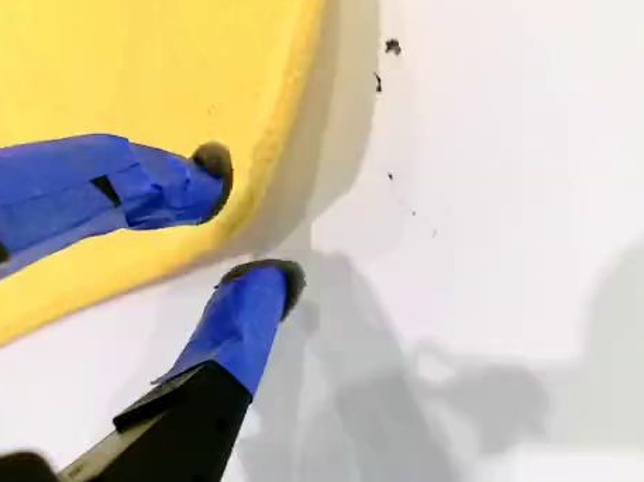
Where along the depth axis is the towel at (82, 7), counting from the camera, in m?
0.173
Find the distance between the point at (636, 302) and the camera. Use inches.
5.1
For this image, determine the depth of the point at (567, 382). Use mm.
139
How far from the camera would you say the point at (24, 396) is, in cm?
22.6
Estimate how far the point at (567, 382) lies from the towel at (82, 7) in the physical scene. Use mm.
155
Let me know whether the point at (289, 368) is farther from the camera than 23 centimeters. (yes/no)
no
